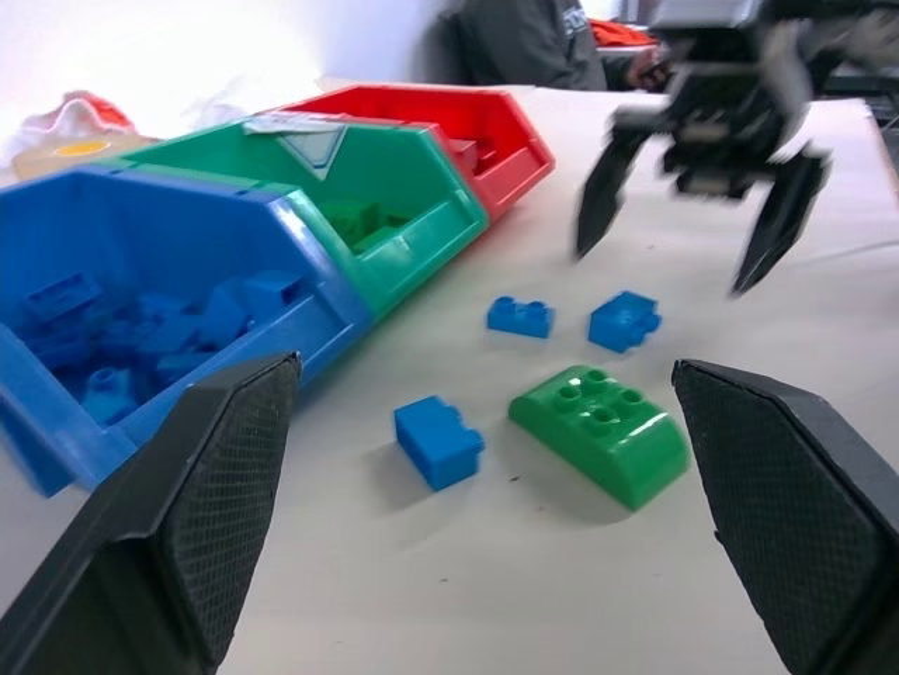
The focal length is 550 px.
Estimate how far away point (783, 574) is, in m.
0.07
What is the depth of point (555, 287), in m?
0.30
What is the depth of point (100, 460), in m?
0.15
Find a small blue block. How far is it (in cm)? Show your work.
Position in the image: (441, 446)
Endpoints: (415, 402), (467, 478)
Size in the image = √((467 - 415)² + (478 - 402)²) = 92 px
True size ≈ 3.4 cm
Distance from the camera = focal length · true size / size in the image = 550 · 3.4 / 92 = 20.3 cm
